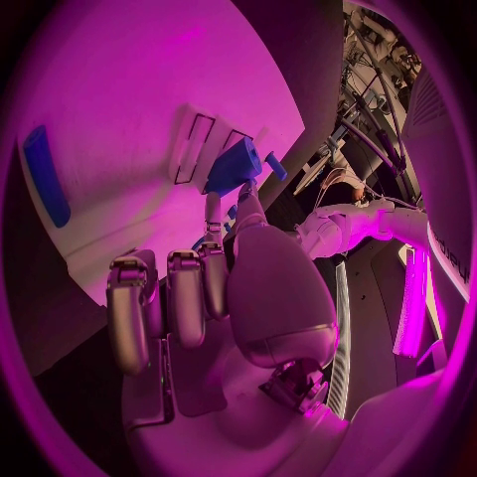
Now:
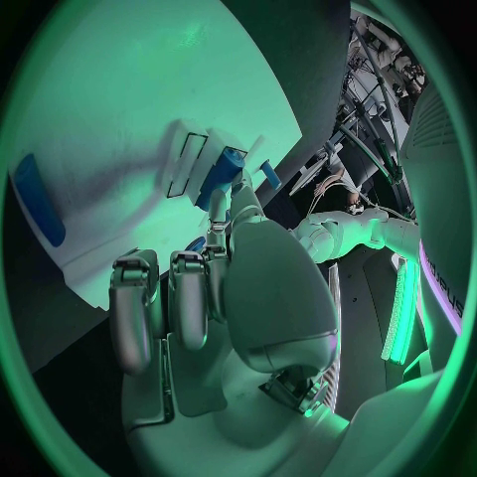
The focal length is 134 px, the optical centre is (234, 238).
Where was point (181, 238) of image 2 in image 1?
[187, 230]
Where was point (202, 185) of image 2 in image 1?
[209, 171]
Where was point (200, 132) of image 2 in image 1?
[207, 114]
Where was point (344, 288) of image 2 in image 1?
[352, 286]
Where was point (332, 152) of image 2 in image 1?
[335, 148]
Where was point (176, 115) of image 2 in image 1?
[184, 100]
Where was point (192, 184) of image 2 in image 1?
[199, 170]
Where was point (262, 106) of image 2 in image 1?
[265, 96]
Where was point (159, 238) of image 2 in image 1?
[166, 231]
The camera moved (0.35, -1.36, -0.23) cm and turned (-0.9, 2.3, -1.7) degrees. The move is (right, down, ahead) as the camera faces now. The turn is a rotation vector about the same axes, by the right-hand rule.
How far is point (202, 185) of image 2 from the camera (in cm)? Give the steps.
Same point in image 1: (209, 171)
Lens distortion: too large to triangulate
Estimated depth ~ 12.9 cm
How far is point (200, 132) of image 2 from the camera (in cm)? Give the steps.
Same point in image 1: (207, 114)
Lens distortion: too large to triangulate
Estimated depth ~ 8.3 cm
